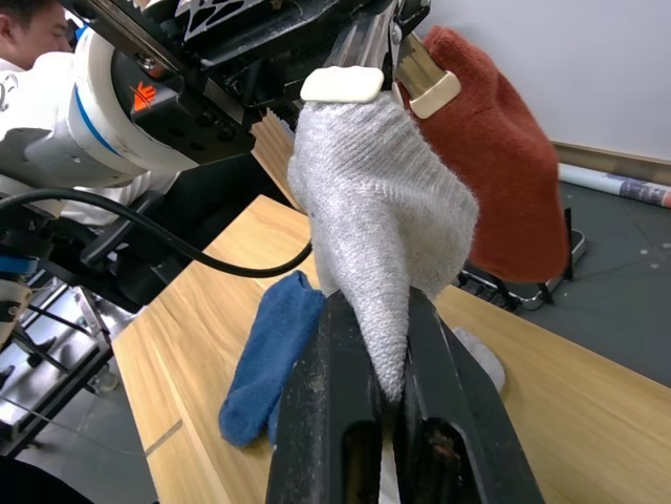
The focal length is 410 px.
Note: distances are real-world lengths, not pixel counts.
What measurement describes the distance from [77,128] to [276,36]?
0.374 ft

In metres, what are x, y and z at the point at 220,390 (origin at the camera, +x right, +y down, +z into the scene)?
(-0.117, 0.139, 0.409)

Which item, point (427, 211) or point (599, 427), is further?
point (599, 427)

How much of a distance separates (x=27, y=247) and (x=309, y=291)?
233mm

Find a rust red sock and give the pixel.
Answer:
[494,158]

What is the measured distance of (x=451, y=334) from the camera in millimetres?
70

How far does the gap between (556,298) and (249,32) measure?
1.055 m

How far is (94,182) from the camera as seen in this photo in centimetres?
21.4

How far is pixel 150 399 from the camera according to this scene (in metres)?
0.452

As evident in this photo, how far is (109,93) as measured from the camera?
16.6 centimetres

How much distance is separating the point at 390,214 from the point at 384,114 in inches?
0.85

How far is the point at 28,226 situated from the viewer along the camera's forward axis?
21.4 centimetres

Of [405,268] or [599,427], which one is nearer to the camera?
[405,268]

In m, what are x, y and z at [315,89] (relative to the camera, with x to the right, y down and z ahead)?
(-0.005, -0.037, 0.094)

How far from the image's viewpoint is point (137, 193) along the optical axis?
3.331ft

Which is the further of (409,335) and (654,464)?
(654,464)

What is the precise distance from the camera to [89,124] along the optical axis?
0.173 m

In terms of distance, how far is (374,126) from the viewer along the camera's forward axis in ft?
0.276
